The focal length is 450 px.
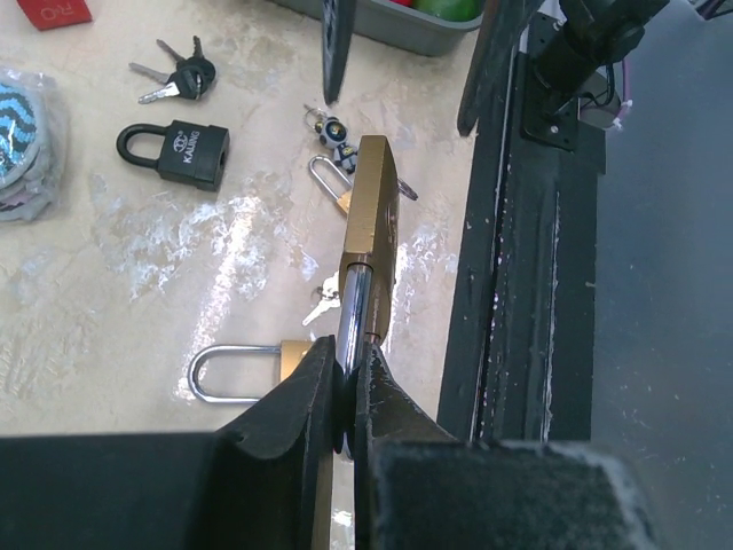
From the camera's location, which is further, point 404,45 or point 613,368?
point 404,45

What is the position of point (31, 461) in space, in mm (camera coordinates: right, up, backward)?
(-25, -13, -32)

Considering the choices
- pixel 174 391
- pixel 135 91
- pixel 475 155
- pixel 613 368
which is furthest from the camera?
pixel 475 155

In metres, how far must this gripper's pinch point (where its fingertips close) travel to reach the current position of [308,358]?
0.03

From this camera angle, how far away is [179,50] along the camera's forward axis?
0.43 metres

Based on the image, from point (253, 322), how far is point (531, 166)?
0.34 metres

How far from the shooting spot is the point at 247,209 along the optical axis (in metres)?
0.40

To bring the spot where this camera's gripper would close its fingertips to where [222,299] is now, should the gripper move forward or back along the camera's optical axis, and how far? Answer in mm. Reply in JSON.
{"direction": "forward", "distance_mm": 222}

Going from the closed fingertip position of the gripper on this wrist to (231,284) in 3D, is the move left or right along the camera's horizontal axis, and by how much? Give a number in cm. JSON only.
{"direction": "left", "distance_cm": 11.1}

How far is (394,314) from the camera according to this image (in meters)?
0.41

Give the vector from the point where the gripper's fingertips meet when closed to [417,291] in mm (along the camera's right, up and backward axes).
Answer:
(49, 12, -271)

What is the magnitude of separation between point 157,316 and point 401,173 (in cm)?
26.3

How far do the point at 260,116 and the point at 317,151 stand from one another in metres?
0.07

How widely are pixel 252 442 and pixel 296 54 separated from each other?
0.48 m

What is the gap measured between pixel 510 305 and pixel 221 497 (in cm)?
42.0

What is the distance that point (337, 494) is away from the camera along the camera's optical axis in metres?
0.35

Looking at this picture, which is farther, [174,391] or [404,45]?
[404,45]

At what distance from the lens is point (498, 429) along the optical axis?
395 mm

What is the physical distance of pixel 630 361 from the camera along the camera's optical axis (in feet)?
1.47

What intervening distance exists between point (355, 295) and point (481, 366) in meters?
0.31

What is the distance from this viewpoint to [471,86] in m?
0.17

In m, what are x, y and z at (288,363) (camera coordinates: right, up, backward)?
(-0.068, -0.068, -0.356)

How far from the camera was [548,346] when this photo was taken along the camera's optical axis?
0.43 m

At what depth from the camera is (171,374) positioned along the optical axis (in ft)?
1.12

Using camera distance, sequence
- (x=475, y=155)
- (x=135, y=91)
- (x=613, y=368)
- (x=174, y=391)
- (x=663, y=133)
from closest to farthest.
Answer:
(x=174, y=391), (x=135, y=91), (x=613, y=368), (x=475, y=155), (x=663, y=133)

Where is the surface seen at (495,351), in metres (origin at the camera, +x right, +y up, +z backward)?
(0.114, -0.068, -0.419)
